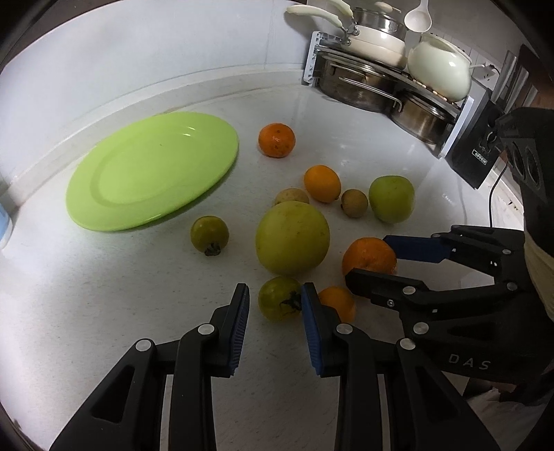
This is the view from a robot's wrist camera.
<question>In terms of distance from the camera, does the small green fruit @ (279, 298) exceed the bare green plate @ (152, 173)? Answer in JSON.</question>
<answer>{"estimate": false}</answer>
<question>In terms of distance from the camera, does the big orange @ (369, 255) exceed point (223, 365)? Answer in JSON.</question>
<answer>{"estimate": true}</answer>
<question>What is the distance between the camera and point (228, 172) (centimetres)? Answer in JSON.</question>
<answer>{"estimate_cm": 21.4}</answer>
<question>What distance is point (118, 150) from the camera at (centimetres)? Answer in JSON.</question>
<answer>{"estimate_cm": 21.6}</answer>
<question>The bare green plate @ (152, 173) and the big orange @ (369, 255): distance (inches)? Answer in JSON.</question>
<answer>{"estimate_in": 8.7}</answer>
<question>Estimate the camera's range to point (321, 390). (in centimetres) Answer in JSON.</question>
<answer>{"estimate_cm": 10.9}</answer>
